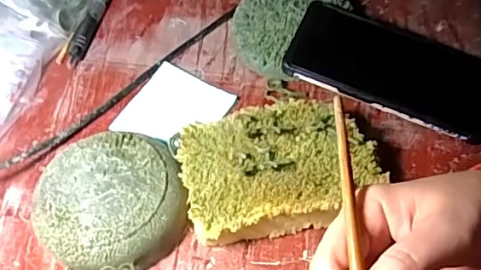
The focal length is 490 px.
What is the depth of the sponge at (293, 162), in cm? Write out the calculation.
Endpoints: (183, 186), (375, 145)
Physical size ≈ 13.9 cm
Apparent size = √((375 - 183)² + (186 - 145)²) = 196 px
Distance from the camera = focal length × physical size / apparent size = 490 × 13.9 / 196 = 34.8 cm
